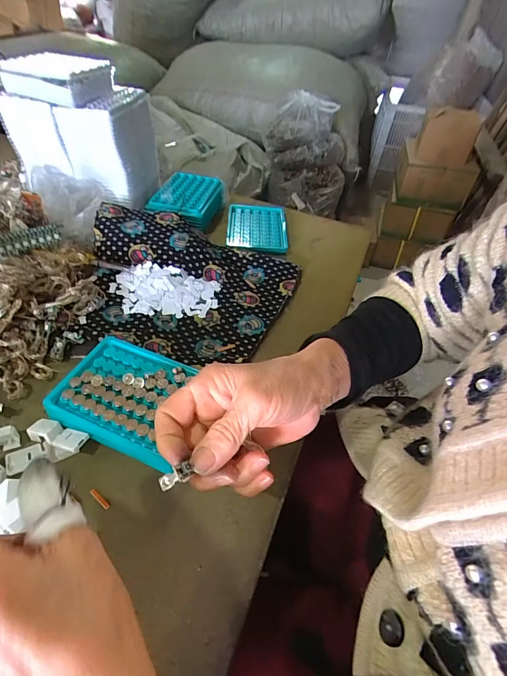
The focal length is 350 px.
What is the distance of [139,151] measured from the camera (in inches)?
22.74

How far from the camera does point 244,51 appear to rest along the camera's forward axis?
7.014 feet

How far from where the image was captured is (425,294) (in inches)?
13.39

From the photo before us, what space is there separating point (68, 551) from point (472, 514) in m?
0.20

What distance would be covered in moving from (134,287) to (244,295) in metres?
0.15

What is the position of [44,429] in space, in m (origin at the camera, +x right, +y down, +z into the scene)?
(-0.186, 0.081, 0.300)

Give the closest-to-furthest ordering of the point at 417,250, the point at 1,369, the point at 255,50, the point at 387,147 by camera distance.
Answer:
the point at 1,369
the point at 417,250
the point at 255,50
the point at 387,147

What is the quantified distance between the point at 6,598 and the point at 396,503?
231 mm

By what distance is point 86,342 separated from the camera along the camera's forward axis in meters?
0.38

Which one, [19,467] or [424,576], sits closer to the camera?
[424,576]

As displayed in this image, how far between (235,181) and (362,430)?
58.46 inches

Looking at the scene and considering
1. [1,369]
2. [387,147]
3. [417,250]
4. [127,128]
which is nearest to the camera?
[1,369]

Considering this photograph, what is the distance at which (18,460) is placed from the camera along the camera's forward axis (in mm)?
289

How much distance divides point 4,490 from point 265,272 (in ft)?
1.27

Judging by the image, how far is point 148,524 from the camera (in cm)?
27.1

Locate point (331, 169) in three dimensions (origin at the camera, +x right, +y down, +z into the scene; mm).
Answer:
(369, -802, 1696)

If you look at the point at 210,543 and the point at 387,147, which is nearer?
the point at 210,543

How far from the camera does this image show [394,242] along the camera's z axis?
5.762 ft

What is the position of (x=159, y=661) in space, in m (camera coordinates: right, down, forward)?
(-0.061, 0.210, 0.218)

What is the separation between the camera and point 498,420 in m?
0.19

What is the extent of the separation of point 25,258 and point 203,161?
1.37 metres

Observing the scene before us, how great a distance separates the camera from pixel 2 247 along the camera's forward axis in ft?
1.33

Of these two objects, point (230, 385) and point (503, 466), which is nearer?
point (503, 466)
